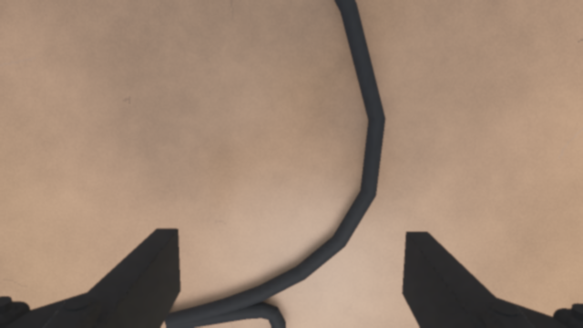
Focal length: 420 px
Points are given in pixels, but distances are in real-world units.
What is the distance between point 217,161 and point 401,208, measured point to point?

7.8 centimetres

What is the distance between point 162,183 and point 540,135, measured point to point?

15.4 centimetres

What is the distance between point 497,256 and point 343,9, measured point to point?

11.9 centimetres

